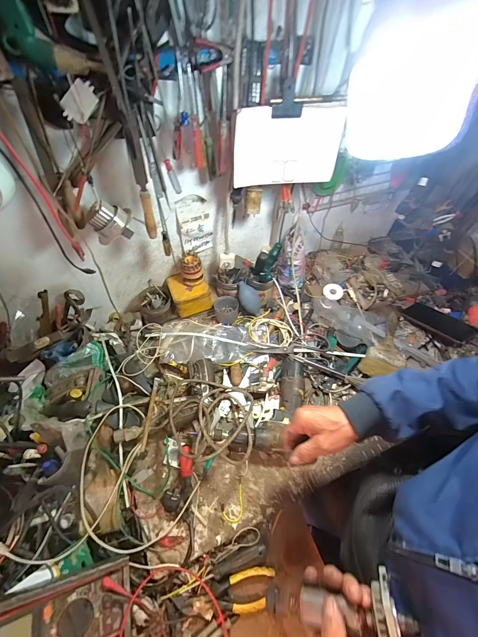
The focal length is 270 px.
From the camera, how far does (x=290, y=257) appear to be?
732mm

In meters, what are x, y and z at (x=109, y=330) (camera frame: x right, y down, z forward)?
(-0.365, 0.033, 0.762)

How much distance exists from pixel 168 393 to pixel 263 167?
0.57 metres

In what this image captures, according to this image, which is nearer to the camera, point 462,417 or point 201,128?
point 462,417

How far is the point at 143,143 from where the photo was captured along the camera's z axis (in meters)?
0.42

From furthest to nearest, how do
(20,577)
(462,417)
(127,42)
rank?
(20,577)
(462,417)
(127,42)

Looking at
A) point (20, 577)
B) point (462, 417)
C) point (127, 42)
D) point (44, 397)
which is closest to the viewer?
point (127, 42)

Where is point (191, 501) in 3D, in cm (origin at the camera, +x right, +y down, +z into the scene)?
(-9.3, 35.5, 52.4)

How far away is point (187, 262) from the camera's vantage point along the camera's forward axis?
660 mm

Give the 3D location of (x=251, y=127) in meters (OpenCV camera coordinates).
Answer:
(0.024, -0.349, 0.493)

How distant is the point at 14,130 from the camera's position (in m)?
0.37

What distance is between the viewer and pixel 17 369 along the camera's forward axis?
618mm

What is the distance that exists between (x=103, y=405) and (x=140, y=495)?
7.70 inches

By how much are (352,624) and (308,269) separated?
75.0 centimetres

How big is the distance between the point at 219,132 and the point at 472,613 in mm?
651

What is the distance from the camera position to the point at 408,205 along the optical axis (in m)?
0.78

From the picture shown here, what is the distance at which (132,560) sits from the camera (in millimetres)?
481

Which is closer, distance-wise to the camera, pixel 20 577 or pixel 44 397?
pixel 20 577

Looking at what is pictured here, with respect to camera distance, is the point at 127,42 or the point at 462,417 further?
the point at 462,417

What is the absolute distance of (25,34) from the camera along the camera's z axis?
11.22 inches

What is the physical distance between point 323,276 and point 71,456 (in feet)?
2.45

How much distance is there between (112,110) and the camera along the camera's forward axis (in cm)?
37.8

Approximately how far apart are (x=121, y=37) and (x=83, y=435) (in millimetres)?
623
